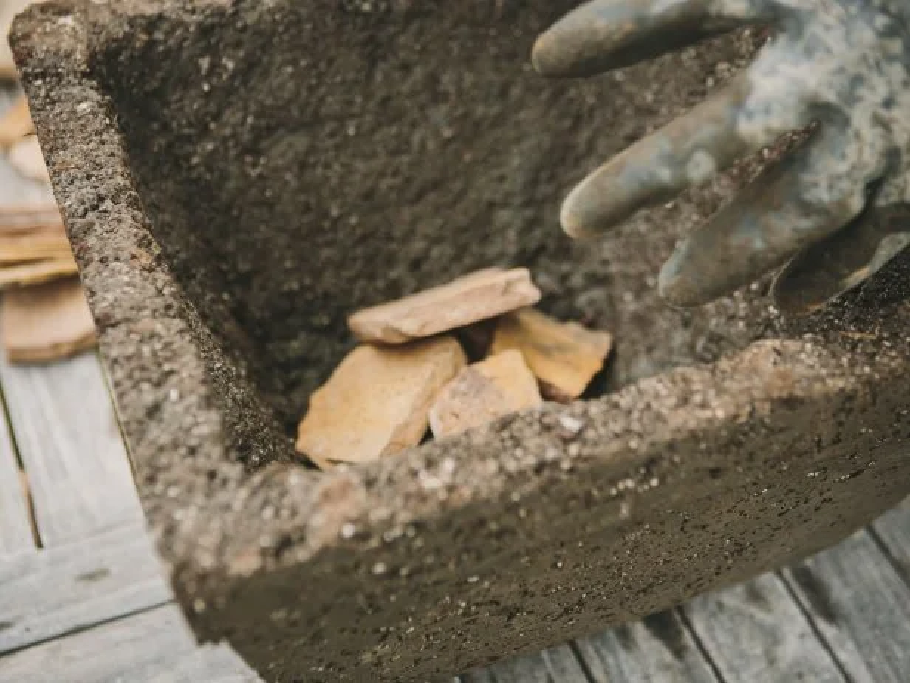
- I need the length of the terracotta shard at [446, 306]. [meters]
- Approximately 0.08 meters
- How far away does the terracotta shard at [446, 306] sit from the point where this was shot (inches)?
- Approximately 25 inches
